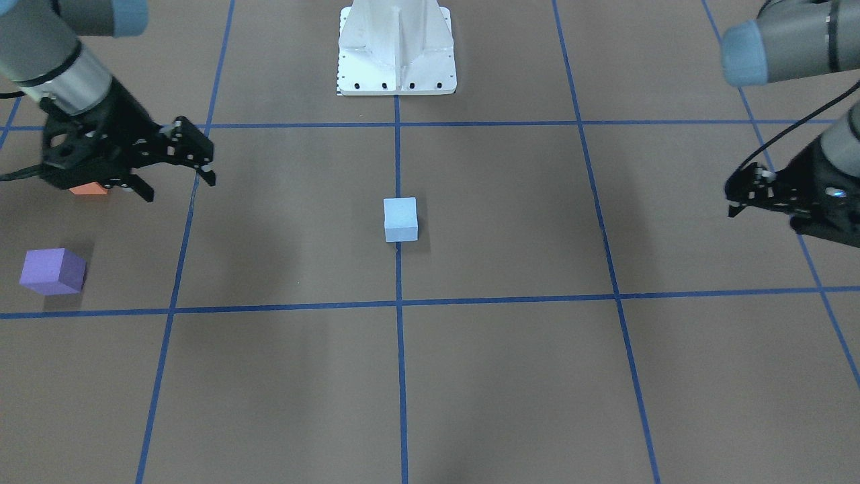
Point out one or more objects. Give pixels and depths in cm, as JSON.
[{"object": "purple block", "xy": [50, 271], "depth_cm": 76.5}]
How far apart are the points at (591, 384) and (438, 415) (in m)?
0.266
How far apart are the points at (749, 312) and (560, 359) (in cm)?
37.4
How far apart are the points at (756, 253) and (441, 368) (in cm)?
66.4
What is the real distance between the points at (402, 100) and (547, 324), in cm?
56.8
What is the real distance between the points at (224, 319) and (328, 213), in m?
0.265
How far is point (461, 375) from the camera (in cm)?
78.7
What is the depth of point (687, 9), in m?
1.190
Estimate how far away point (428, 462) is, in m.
0.726
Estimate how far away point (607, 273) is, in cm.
88.0
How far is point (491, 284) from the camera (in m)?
0.856
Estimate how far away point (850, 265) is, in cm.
91.3
